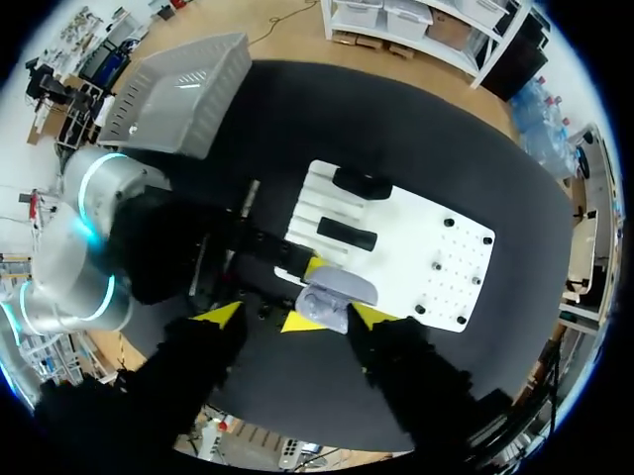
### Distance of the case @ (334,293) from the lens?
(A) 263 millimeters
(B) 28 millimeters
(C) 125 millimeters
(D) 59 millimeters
(C)

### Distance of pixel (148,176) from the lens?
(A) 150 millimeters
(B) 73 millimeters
(A)

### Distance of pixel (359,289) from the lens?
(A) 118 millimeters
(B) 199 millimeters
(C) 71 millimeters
(A)

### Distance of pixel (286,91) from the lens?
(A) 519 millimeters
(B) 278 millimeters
(B)

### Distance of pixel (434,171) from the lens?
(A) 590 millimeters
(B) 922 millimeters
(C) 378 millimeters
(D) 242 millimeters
(D)

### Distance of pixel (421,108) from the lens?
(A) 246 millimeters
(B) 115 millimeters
(A)

